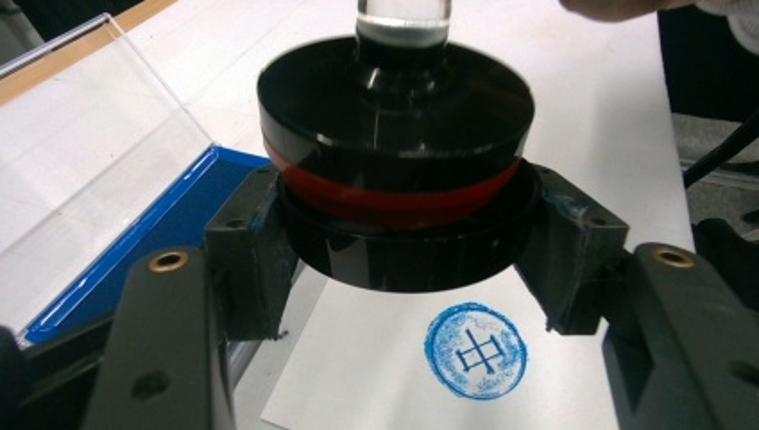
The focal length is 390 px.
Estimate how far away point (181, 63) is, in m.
0.348
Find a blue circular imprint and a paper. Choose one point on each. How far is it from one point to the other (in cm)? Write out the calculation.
Blue circular imprint: pixel (475, 350), depth ≈ 16.4 cm
Paper: pixel (358, 380), depth ≈ 15.9 cm
Difference across the image ≈ 5.0 cm
Depth difference = 16.4 − 15.9 = 0.5 cm
Distance = √(difference across the image² + depth difference²) = √(5.0² + 0.5²) = 5.0 cm
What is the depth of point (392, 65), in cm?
7.2
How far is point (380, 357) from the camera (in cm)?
16.5
